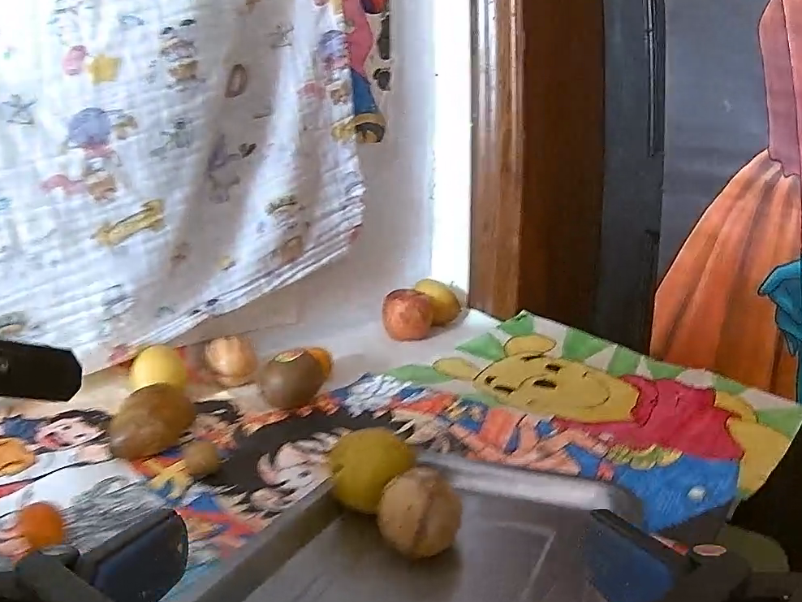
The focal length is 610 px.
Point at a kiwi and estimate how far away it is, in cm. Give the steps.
Pixel: (287, 378)
Edge pixels: (262, 395), (321, 365)
Span in pixels = √((321 − 262)² + (395 − 365)²) = 66 px
Real span ≈ 5.9 cm
Depth = focal length × real span / span in pixels = 610 × 5.9 / 66 = 54.5 cm
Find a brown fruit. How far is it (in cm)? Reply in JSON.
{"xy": [149, 418], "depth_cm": 43.4}
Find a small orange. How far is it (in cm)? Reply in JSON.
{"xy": [39, 524], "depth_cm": 32.2}
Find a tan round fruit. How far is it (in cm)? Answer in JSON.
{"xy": [417, 511], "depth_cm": 32.5}
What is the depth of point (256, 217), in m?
0.60
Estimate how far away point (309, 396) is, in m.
0.54
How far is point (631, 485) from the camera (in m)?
0.38
